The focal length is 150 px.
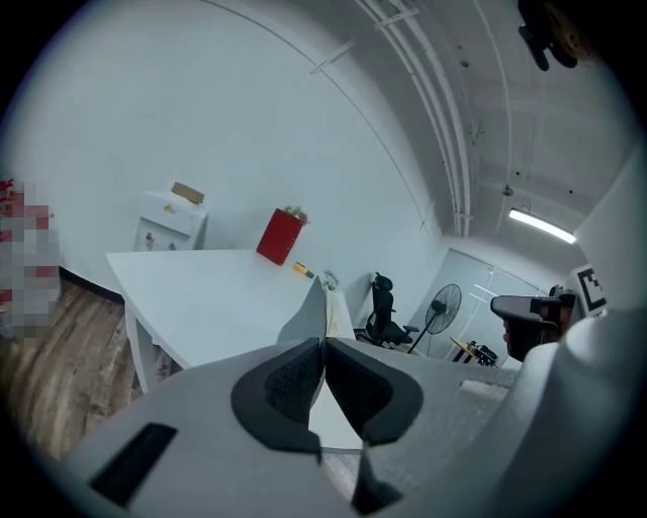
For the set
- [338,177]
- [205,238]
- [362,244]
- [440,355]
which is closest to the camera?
[205,238]

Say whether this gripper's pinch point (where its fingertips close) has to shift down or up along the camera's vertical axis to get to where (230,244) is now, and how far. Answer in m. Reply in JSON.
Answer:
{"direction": "up", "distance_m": 0.170}

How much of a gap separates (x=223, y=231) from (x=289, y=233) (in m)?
0.47

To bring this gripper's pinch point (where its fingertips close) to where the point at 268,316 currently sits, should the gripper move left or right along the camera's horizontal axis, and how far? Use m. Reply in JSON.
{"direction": "left", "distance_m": 0.146}

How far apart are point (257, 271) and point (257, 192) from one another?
624 mm

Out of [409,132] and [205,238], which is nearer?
[205,238]

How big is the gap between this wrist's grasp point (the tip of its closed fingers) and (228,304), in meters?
0.30

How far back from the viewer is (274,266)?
77.2cm

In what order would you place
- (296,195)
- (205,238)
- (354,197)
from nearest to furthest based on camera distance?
(205,238), (296,195), (354,197)

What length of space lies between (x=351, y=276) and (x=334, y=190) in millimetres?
992

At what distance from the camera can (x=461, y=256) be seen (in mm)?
2858

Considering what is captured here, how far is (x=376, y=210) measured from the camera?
1.62 meters

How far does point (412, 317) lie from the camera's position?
3.18 m

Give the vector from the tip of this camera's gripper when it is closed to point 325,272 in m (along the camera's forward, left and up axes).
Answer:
(0.858, 0.001, -0.019)

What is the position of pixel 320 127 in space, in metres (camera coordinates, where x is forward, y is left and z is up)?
(0.952, 0.023, 1.025)

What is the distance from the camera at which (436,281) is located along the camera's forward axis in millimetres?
3103

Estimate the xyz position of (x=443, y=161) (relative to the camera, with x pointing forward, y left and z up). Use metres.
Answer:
(2.229, -2.350, 1.974)

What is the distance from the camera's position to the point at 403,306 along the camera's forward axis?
325.0cm

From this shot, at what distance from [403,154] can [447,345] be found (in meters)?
3.53

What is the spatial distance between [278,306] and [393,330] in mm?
1976

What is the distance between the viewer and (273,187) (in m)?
0.96

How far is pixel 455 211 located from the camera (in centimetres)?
237.5

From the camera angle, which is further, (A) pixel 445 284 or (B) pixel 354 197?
(A) pixel 445 284

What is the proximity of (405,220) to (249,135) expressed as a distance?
2.15m

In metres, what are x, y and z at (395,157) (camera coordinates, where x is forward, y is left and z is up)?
(1.499, -0.846, 1.229)

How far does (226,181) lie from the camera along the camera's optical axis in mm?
786

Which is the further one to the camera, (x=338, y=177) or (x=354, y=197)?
(x=354, y=197)
